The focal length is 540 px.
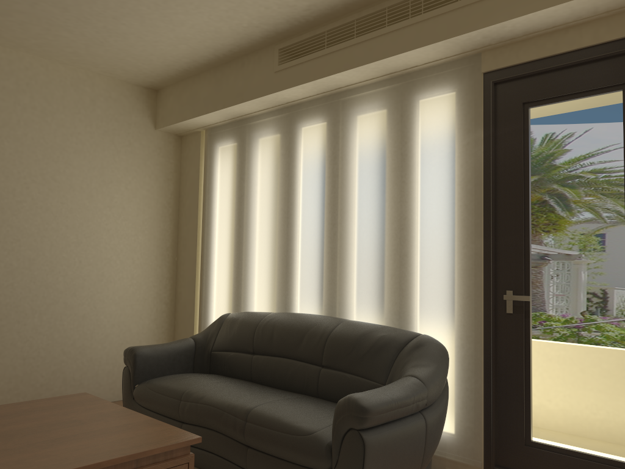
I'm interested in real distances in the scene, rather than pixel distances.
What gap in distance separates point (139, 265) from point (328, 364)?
256cm

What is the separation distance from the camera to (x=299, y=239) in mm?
4292

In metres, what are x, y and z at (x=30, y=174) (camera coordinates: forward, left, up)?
(4.52, 2.36, 0.50)

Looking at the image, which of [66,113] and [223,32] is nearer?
[223,32]

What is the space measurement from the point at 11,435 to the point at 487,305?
255 cm

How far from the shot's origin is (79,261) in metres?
4.79

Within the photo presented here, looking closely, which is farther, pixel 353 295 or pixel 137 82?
pixel 137 82

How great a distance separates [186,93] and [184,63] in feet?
1.30

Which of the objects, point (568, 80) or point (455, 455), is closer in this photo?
point (568, 80)

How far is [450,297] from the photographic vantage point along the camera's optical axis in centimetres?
335

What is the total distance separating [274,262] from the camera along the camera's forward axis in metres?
4.48

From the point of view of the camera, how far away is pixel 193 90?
496cm

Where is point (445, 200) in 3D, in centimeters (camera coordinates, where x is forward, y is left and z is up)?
(342, -84, 21)

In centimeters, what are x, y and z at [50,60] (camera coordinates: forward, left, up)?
(467, 226, 150)

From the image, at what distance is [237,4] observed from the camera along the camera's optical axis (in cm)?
362

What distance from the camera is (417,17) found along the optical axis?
3308mm

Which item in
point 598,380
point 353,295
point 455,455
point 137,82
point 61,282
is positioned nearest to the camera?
point 598,380

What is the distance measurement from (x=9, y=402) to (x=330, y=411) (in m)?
2.89

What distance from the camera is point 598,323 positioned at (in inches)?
112

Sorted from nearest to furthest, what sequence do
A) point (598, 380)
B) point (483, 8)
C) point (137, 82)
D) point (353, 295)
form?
point (598, 380) → point (483, 8) → point (353, 295) → point (137, 82)

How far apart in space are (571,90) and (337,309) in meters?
2.08

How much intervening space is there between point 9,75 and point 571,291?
4462mm

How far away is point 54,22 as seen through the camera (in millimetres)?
3940
